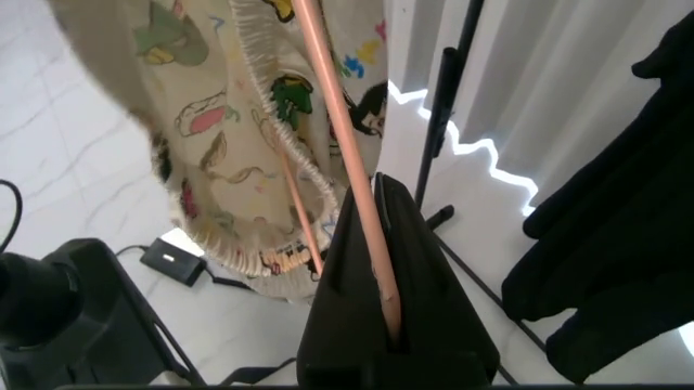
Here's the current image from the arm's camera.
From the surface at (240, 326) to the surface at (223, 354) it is 9.1cm.
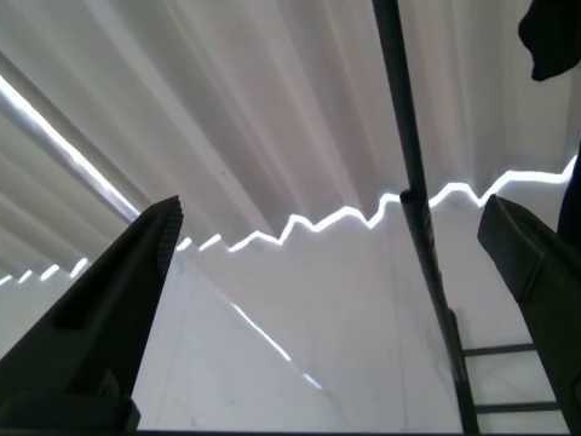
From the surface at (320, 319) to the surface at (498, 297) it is 50.6cm.
